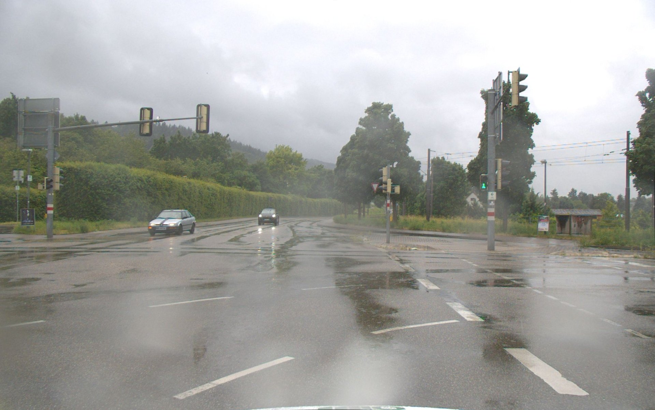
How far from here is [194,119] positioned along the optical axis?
26385 millimetres

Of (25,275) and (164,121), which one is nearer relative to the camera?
(25,275)

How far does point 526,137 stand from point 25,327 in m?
32.7

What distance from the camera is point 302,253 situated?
61.5 feet

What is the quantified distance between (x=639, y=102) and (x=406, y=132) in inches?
680

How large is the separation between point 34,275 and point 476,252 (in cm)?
1425

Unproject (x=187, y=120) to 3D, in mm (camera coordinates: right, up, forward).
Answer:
(-7045, 3743, 26769)

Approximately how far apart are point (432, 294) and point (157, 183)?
37430 mm

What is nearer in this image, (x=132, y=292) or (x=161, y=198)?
(x=132, y=292)

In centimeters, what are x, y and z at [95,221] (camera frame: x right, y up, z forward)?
(-1654, -128, 3835)

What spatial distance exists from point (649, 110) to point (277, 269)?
26.6 meters

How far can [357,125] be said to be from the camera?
44948 mm

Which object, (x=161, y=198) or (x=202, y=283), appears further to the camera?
(x=161, y=198)

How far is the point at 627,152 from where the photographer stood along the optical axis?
2978 centimetres

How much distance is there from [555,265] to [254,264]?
843cm

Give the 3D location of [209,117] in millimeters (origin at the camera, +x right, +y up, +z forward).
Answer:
(-6009, 3913, 26964)

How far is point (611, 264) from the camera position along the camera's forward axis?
1642cm

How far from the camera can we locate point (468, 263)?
51.8ft

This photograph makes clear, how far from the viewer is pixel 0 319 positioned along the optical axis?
738 cm

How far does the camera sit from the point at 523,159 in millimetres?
34603

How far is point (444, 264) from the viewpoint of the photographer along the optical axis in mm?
15130

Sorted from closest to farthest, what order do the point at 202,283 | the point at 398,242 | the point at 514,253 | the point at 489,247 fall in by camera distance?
the point at 202,283 < the point at 514,253 < the point at 489,247 < the point at 398,242

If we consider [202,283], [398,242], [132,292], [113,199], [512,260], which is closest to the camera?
[132,292]
